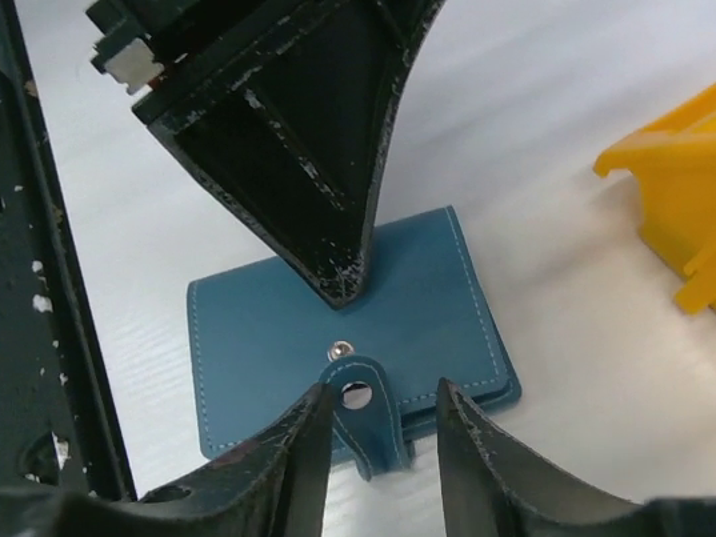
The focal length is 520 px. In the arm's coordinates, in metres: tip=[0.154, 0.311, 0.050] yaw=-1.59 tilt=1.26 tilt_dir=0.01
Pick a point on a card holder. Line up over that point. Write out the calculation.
Card holder: at (267, 339)
Going straight down, the gripper lands at: (392, 412)
Offset right in the picture: about -0.046 m
Offset up in the picture: about 0.028 m
Picture right, in the arm's axes = (cos(yaw), sin(yaw)) = (cos(-1.59), sin(-1.59)) = (-0.019, -1.000)
Picture up, in the arm's axes = (-sin(yaw), cos(yaw)) = (1.000, -0.019)
Move = offset right * picture right + offset up * picture up = -0.046 * (-0.019, -1.000) + 0.028 * (1.000, -0.019) = (0.029, 0.045) m
Goal = tip + move = (0.154, 0.311) + (0.029, 0.045) = (0.183, 0.356) m
Length of the move = sqrt(0.029^2 + 0.045^2) = 0.054 m
Lined up before moving (within 0.02 m)? 0.054 >= 0.02, so no
